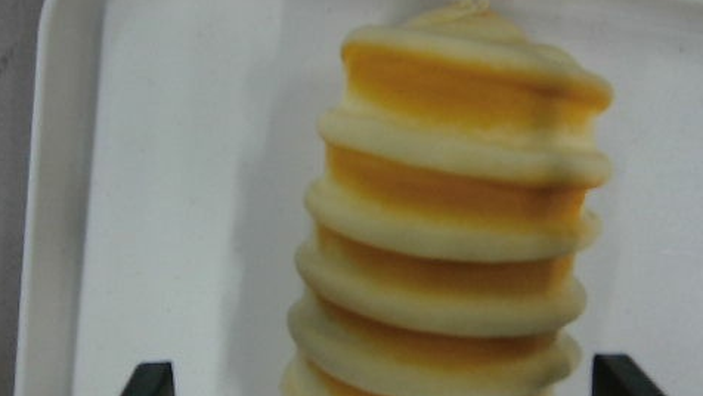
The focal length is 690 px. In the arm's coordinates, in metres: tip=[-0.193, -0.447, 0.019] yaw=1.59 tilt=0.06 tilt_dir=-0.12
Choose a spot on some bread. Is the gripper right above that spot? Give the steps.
Bread: at (458, 216)
Spot straight below the gripper: (378, 372)
Offset right in the picture ≈ 0.015 m
Offset up in the picture ≈ 0.044 m
Picture right, in the arm's axes = (cos(yaw), sin(yaw)) = (cos(1.59), sin(1.59)) = (-0.019, 1.000)
Picture up, in the arm's axes = (-sin(yaw), cos(yaw)) = (-1.000, -0.019)
Move = offset right · picture right + offset up · picture up = 0.015 · (-0.019, 1.000) + 0.044 · (-1.000, -0.019) = (-0.044, 0.014) m
Target = tip + move = (-0.193, -0.447) + (-0.044, 0.014) = (-0.237, -0.433) m
Distance to move = √((-0.044)² + 0.014²) = 0.046 m
Lined up (within 0.02 m)? 0.046 ≥ 0.02, so no
